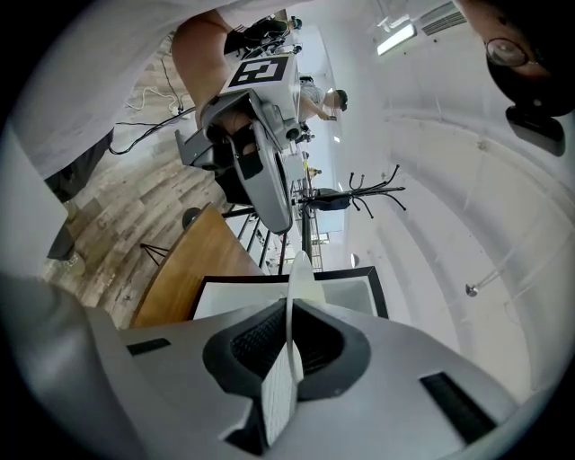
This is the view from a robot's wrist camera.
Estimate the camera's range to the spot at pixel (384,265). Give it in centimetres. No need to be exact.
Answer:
388 centimetres
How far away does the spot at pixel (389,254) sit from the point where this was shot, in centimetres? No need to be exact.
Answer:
367 centimetres
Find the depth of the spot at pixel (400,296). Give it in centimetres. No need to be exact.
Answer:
321 centimetres
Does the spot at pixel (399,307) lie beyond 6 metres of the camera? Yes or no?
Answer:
No
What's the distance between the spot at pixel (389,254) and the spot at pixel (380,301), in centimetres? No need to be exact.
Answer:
459 centimetres
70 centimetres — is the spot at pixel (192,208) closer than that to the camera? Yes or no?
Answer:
No
